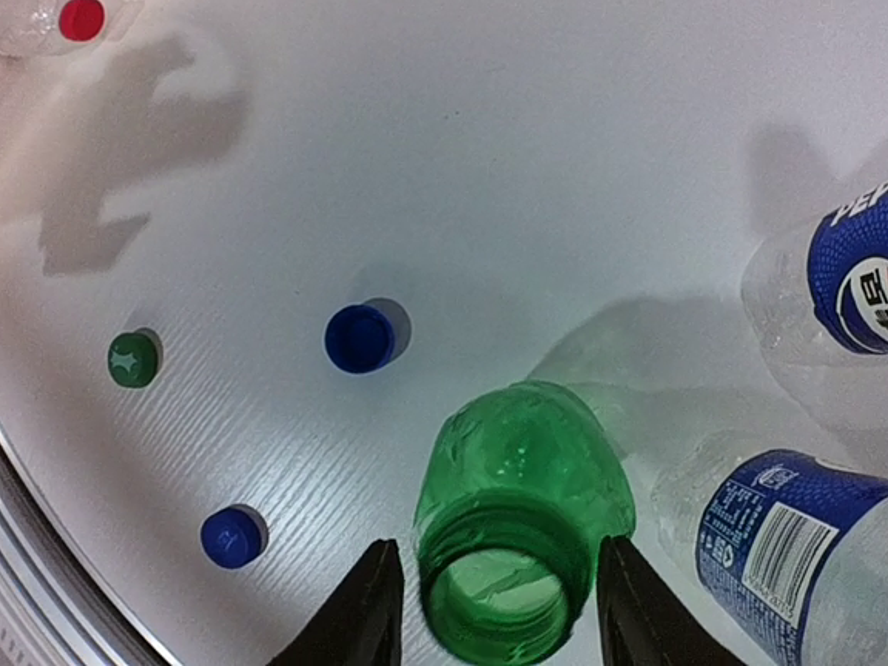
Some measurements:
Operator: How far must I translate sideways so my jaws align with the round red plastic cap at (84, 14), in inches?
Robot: left 10.7 inches
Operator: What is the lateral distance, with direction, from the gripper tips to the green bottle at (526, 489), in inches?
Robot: right 0.2 inches
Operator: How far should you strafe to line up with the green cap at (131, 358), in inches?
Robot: left 7.4 inches
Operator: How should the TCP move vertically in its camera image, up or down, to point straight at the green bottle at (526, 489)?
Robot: up
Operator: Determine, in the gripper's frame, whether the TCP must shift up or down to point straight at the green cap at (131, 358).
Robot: down
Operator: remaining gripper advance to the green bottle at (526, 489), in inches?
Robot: 0.4 inches
